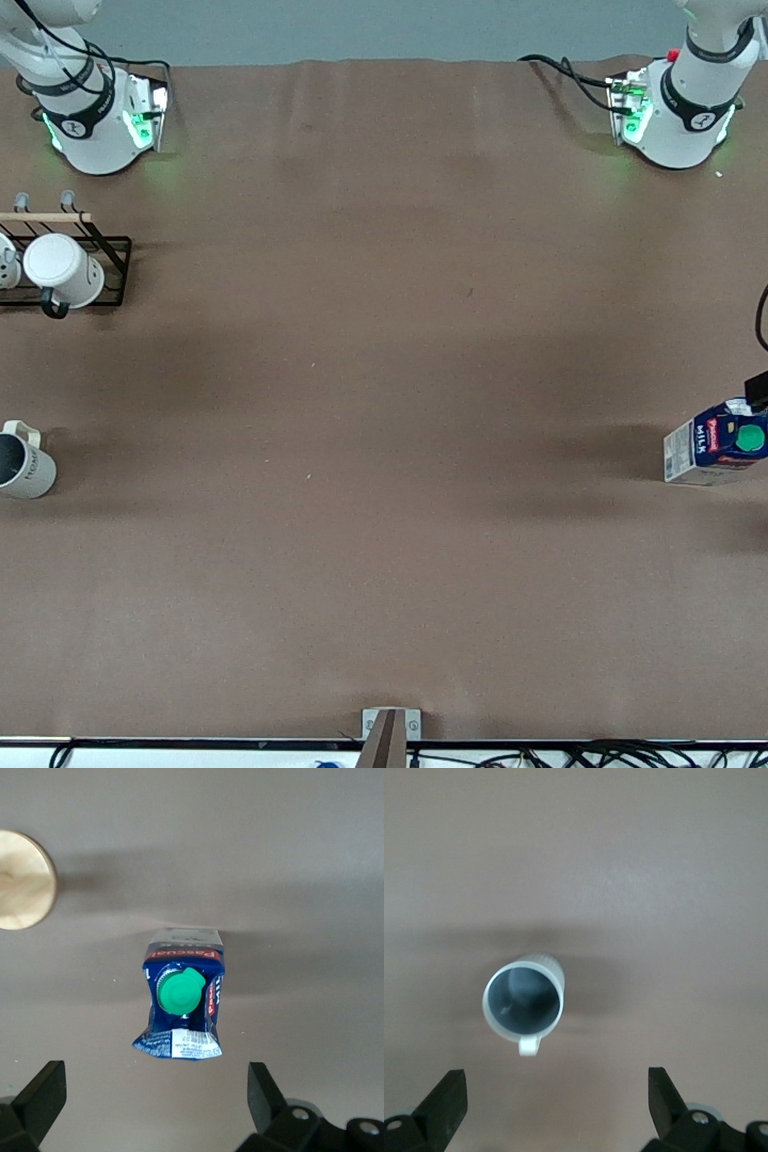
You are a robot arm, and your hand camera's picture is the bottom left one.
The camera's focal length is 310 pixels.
Where do I need to move, side to side and up and down, to be pointing at the milk @ column 182, row 1000? I need it in centimeters.
Aligning the claw with the milk @ column 182, row 1000 in the tool frame takes 1.4 centimeters right and 3.1 centimeters up.
Compute the distance along the gripper's forward axis from the finger tips to the milk @ column 182, row 1000. I need it in centimeters.
Along the tool axis, the milk @ column 182, row 1000 sits beyond the tool tip by 6.0 centimeters.
